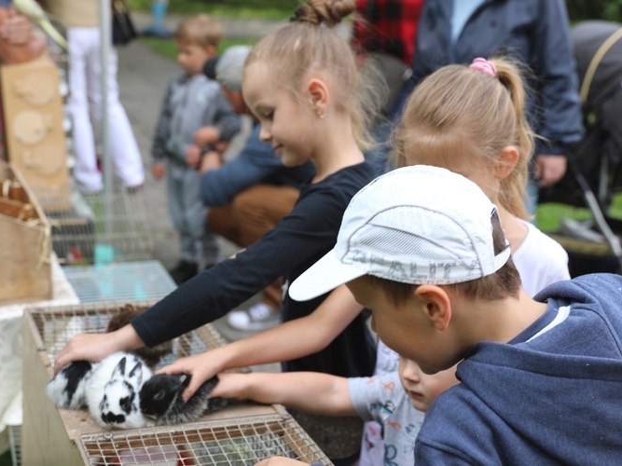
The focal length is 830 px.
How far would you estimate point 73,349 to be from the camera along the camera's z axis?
74.1 inches

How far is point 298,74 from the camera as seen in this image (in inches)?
86.6

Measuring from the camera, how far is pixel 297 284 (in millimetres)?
1344

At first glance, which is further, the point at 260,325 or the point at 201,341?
the point at 260,325

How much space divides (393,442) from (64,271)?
5.93ft

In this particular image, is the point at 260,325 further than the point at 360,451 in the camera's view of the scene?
Yes

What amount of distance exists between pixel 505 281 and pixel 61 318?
139cm

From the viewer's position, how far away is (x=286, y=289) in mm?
2311

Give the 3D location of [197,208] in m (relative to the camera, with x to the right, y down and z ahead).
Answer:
(-0.66, -0.14, 4.82)

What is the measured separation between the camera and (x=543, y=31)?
3563mm

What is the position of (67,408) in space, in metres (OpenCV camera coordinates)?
(-0.52, 0.37, 1.77)

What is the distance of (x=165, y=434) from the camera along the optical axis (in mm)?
1676

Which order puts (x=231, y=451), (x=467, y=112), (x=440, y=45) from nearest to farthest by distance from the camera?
1. (x=231, y=451)
2. (x=467, y=112)
3. (x=440, y=45)

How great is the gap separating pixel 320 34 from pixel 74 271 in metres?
1.55

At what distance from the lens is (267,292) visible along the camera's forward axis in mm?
4610

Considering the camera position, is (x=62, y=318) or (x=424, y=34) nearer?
(x=62, y=318)

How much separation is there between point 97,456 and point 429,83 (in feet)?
3.89

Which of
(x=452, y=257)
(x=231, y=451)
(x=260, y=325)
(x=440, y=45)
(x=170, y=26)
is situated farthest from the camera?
(x=170, y=26)

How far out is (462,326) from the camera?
1.26 meters

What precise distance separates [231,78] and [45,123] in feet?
3.67

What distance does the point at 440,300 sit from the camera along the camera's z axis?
1212 millimetres

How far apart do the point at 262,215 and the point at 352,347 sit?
207 centimetres

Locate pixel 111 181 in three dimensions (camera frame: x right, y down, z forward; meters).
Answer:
(-1.16, -0.30, 4.84)
